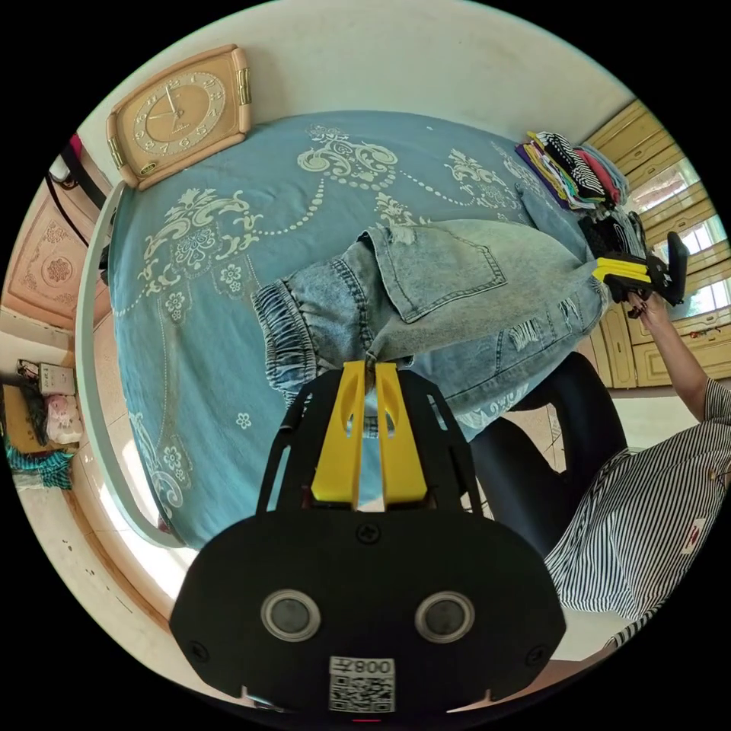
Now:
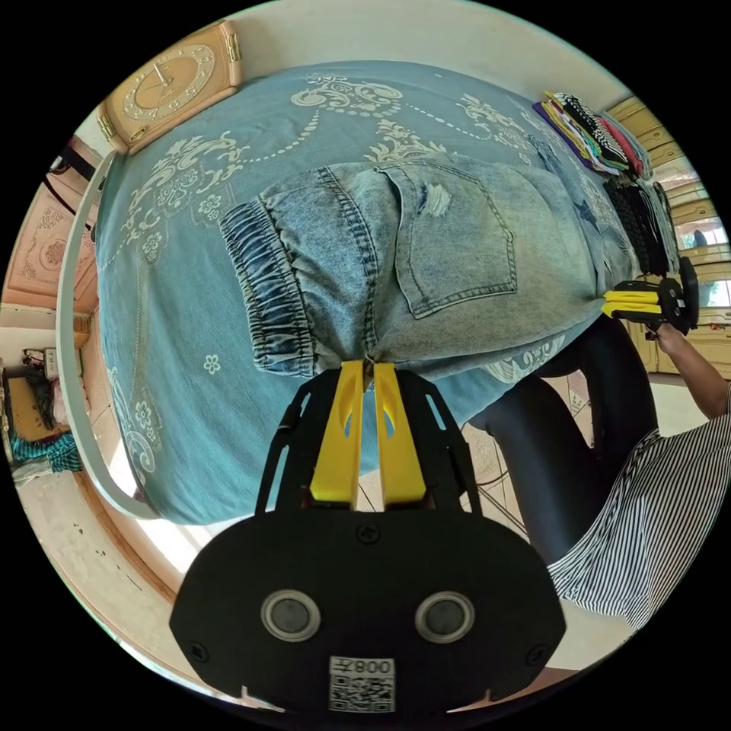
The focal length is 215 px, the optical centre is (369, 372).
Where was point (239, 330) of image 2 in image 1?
[268, 394]
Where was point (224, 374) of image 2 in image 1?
[254, 429]
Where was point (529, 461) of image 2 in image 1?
[503, 489]
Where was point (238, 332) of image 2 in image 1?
[267, 396]
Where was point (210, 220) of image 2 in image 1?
[233, 292]
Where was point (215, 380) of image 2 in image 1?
[247, 433]
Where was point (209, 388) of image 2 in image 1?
[241, 440]
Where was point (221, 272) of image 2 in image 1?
[248, 343]
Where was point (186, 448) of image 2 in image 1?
[216, 488]
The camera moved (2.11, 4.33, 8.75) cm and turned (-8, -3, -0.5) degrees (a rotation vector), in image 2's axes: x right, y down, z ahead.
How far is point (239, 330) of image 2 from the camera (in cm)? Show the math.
Same point in image 1: (268, 394)
Lens distortion: too large to triangulate
Depth by eye ≈ 24.2 cm
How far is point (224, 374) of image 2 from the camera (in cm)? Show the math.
Same point in image 1: (254, 429)
Lens distortion: too large to triangulate
Depth by eye ≈ 24.2 cm
